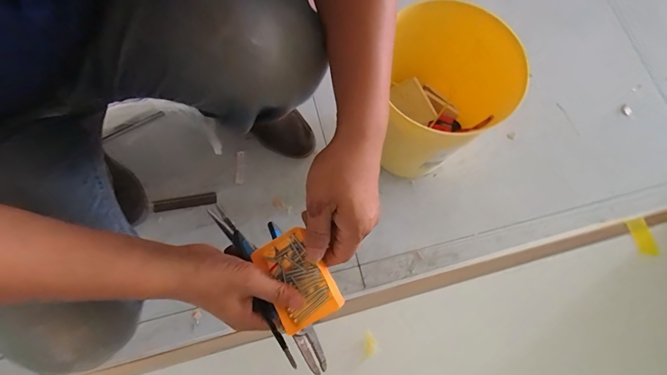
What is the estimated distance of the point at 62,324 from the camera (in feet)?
1.212

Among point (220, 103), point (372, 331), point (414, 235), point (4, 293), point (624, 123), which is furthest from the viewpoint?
point (624, 123)

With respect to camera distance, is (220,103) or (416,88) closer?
(220,103)

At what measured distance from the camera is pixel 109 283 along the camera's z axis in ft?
1.055

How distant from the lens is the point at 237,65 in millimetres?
317

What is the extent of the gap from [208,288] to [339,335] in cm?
23.0

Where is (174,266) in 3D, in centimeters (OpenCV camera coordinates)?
(-15.3, 7.5, 34.5)

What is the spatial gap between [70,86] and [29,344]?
10.58 inches

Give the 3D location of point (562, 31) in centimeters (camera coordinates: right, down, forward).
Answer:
(57.1, -39.0, 89.7)

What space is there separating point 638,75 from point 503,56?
546 millimetres

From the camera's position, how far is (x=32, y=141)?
41.2 centimetres

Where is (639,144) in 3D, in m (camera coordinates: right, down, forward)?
(0.707, -0.099, 0.831)

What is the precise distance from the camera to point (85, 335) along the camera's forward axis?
14.79 inches

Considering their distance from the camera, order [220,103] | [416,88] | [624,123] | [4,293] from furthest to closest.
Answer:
[624,123], [416,88], [220,103], [4,293]

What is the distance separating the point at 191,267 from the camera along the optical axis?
347 mm

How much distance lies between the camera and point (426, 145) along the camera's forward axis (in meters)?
0.637

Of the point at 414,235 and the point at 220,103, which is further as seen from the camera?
the point at 414,235

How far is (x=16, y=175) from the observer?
15.33 inches

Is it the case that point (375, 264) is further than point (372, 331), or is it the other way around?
point (375, 264)

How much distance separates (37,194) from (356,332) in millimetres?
422

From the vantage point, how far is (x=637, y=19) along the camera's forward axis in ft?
3.306

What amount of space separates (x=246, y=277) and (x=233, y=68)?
7.78 inches

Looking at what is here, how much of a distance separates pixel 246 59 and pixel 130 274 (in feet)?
0.725
